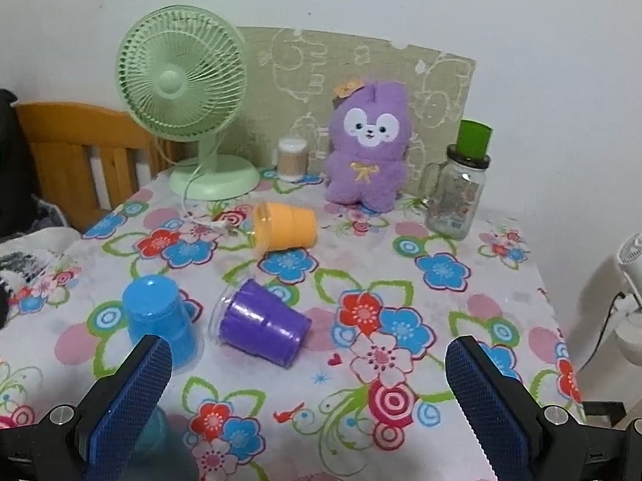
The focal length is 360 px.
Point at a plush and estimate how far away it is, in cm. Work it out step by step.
Position in the image: (370, 127)
Opposite edges: (331, 142), (405, 149)
Size in pixels = √((405 − 331)² + (149 − 142)²) = 74 px
True size ≈ 12.7 cm
Distance from the camera = focal length × true size ÷ size in pixels = 360 × 12.7 ÷ 74 = 61.8 cm
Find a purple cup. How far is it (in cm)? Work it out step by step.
Position in the image: (251, 318)
Opposite edges: (219, 300), (302, 342)
Size in pixels = √((302 − 219)² + (342 − 300)²) = 93 px
True size ≈ 8.4 cm
Distance from the camera = focal length × true size ÷ size in pixels = 360 × 8.4 ÷ 93 = 32.5 cm
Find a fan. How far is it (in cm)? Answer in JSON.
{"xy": [180, 59], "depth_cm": 43.4}
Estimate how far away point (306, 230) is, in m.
0.476
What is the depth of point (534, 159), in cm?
58.7
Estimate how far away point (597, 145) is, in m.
0.528
